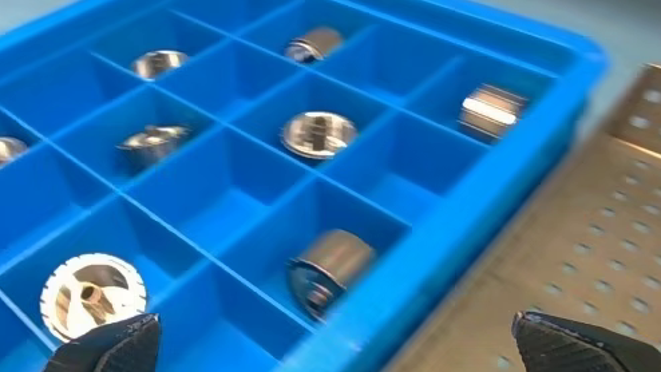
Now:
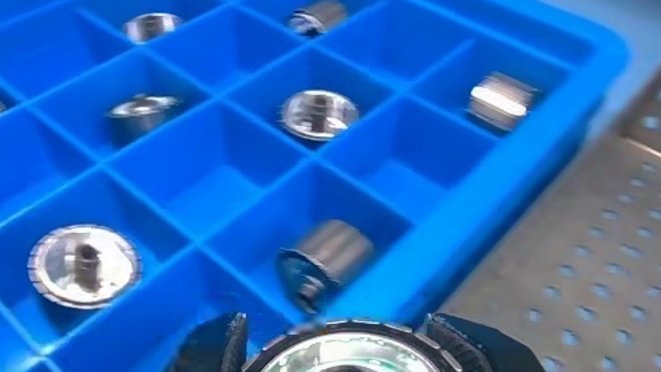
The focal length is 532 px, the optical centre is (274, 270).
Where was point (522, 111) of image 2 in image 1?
[511, 119]
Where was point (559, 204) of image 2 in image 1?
[556, 205]
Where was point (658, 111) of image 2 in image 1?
[646, 111]
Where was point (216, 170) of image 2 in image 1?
[225, 192]
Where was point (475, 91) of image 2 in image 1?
[466, 103]
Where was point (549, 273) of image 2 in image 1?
[549, 271]
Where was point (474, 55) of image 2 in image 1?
[463, 70]
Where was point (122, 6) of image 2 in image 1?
[130, 46]
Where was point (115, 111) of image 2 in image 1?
[128, 143]
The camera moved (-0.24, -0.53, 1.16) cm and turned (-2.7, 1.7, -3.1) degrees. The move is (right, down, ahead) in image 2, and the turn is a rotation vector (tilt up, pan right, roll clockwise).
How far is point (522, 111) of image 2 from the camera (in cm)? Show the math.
In image 1: (511, 119)
Lens distortion: small
With the camera's turn undone = (511, 119) rotated by (2.7, -1.7, 3.1) degrees = (504, 106)
Parallax in x = 504 - 522 = -18 px
Pixels from centre = 504 - 274 = 230 px
Depth = (focal length * move right - pixels from centre * move ahead) / parallax = (532 * (-0.24) - 230 * 1.16) / (-18) = (-127.68 - 266.8) / (-18) = -394.48 / (-18) = 21.9 cm
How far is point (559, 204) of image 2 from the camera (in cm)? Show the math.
In image 1: (556, 205)
Lens distortion: small
With the camera's turn undone = (556, 205) rotated by (2.7, -1.7, 3.1) degrees = (541, 195)
Parallax in x = 541 - 559 = -18 px
Pixels from centre = 541 - 274 = 267 px
Depth = (focal length * move right - pixels from centre * move ahead) / parallax = (532 * (-0.24) - 267 * 1.16) / (-18) = (-127.68 - 309.72) / (-18) = -437.4 / (-18) = 24.3 cm
